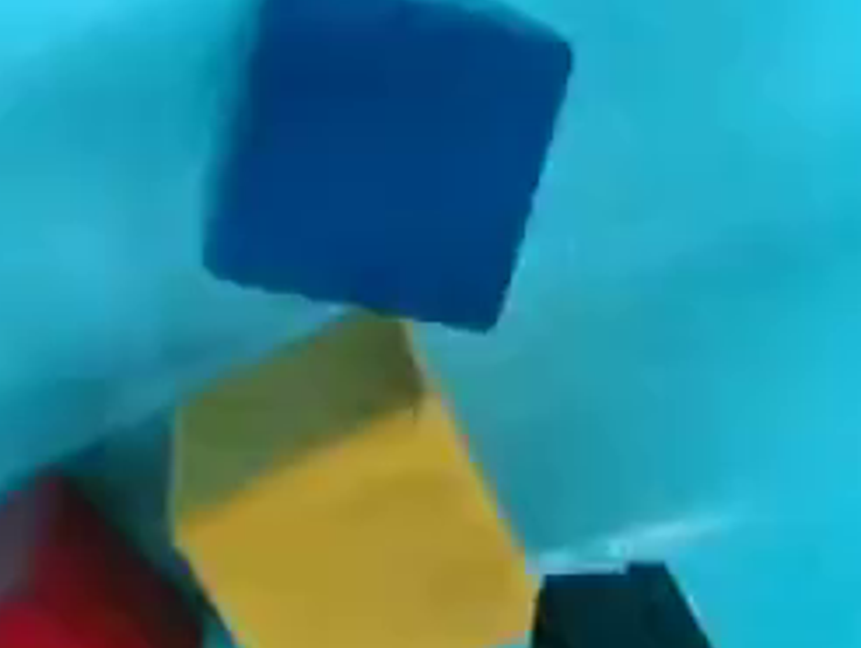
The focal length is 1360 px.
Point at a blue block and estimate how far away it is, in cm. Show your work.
Location: (383, 141)
Endpoints: (234, 113), (542, 179)
Size in pixels = sqrt((542 - 234)**2 + (179 - 113)**2) = 315 px
True size ~ 4.9 cm
Depth = focal length * true size / size in pixels = 1360 * 4.9 / 315 = 21.2 cm
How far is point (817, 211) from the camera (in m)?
0.270
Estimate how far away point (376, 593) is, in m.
0.220
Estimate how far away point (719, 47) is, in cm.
26.0
